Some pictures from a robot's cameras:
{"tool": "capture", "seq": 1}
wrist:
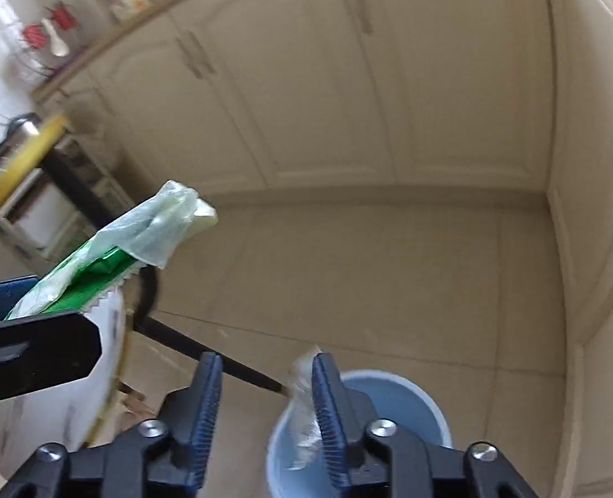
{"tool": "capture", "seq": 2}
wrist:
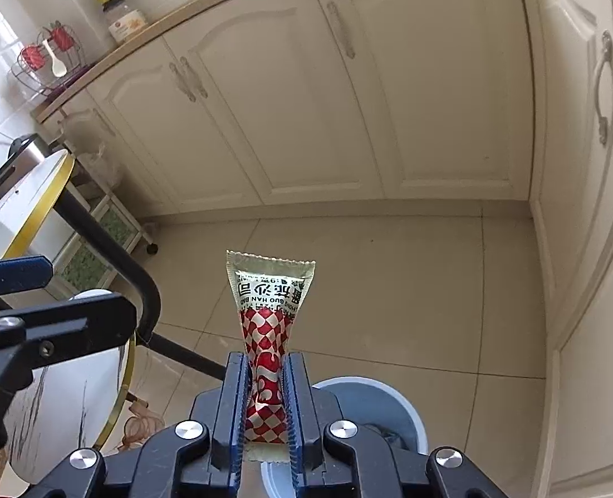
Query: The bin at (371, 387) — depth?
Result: Seen from the camera, the bin at (371, 387) lies at a depth of 470 mm.
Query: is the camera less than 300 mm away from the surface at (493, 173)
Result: no
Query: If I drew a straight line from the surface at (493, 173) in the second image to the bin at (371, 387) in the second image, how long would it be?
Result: The straight-line distance between the surface at (493, 173) in the second image and the bin at (371, 387) in the second image is 612 mm.
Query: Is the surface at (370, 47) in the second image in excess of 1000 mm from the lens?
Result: no
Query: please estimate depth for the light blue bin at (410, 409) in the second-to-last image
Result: The distance between the lens and the light blue bin at (410, 409) in the second-to-last image is 451 mm.
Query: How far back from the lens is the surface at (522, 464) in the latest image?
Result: The estimated depth of the surface at (522, 464) in the latest image from the camera is 478 mm.
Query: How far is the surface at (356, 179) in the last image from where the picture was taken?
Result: The surface at (356, 179) in the last image sits 926 mm from the camera.
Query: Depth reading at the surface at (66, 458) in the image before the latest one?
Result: The z-distance from the camera to the surface at (66, 458) in the image before the latest one is 58 mm.
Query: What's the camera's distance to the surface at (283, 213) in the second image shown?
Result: The photo places the surface at (283, 213) in the second image shown at a depth of 1136 mm.
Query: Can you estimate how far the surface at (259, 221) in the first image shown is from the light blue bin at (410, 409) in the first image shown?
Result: Measured point to point, the light blue bin at (410, 409) in the first image shown and the surface at (259, 221) in the first image shown are 806 mm apart.
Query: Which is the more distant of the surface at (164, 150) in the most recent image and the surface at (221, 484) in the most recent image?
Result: Of the surface at (164, 150) in the most recent image and the surface at (221, 484) in the most recent image, the camera is farther from the surface at (164, 150) in the most recent image.
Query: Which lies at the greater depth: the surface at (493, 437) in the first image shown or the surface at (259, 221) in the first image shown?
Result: Given the surface at (493, 437) in the first image shown and the surface at (259, 221) in the first image shown, the farther one from the lens is the surface at (259, 221) in the first image shown.
